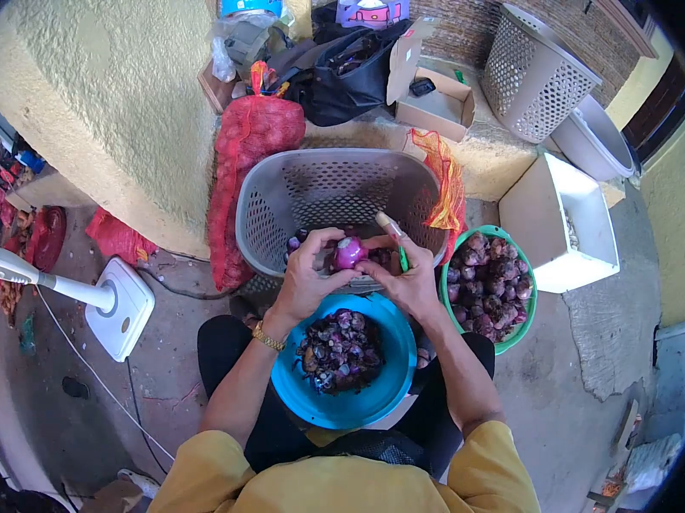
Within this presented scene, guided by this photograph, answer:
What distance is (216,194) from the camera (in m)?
0.65

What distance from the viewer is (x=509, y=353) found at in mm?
843

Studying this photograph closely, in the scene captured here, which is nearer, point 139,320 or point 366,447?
point 366,447

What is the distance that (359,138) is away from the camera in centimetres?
73.5

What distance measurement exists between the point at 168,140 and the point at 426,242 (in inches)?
26.67

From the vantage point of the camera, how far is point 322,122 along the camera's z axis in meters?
0.68

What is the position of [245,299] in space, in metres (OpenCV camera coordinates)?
(-0.336, 0.152, 0.870)

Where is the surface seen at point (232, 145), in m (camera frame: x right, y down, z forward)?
(-0.271, -0.280, 0.580)

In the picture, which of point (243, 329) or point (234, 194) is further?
point (234, 194)

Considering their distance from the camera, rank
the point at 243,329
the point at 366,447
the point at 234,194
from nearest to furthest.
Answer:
the point at 366,447 < the point at 243,329 < the point at 234,194

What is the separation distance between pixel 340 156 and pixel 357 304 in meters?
0.43

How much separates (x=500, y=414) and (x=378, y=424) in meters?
0.36

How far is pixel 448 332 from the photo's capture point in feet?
1.13

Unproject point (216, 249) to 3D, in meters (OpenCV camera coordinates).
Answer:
(-0.363, -0.021, 0.708)

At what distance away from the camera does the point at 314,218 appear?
878mm

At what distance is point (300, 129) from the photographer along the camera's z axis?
2.102ft

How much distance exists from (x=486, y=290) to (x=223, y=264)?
726mm

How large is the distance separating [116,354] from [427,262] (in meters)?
1.15

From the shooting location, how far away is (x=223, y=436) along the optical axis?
27.0cm

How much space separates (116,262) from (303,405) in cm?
99.6

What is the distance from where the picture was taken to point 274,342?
0.34m

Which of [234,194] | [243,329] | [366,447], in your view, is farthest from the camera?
[234,194]
